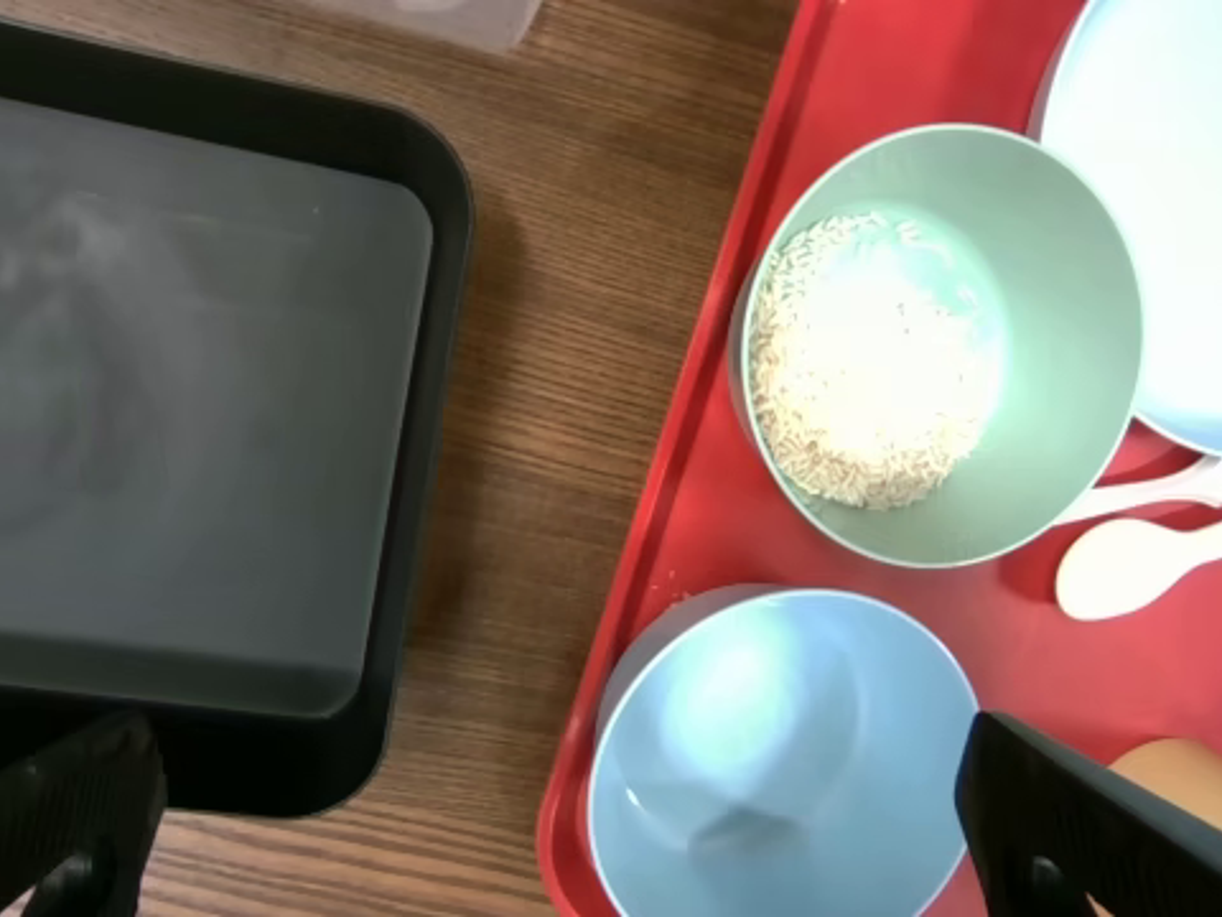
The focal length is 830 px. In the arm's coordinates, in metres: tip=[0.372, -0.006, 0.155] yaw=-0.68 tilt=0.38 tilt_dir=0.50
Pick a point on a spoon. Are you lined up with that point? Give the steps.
Spoon: at (1134, 556)
Where the gripper would land: (484, 510)
Error right in the picture ≈ 0.224 m
Error up in the picture ≈ -0.018 m
Picture right, in the arm's axes = (cos(yaw), sin(yaw)) = (cos(-0.68), sin(-0.68)) = (0.778, -0.629)
Picture up, in the arm's axes = (-sin(yaw), cos(yaw)) = (0.629, 0.778)
Move = error right · picture right + error up · picture up = 0.224 · (0.778, -0.629) + (-0.018) · (0.629, 0.778) = (0.163, -0.155) m
New position = tip + move = (0.372, -0.006) + (0.163, -0.155) = (0.535, -0.161) m
Length of the move = √(0.163² + (-0.155)²) = 0.225 m
Lined up (within 0.02 m)? 0.225 ≥ 0.02, so no
